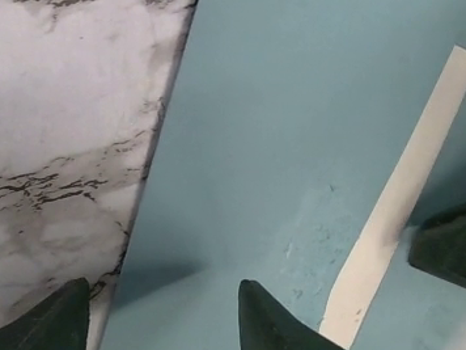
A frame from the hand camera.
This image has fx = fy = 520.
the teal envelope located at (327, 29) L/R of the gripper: right
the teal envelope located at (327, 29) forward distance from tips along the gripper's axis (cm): 6.0
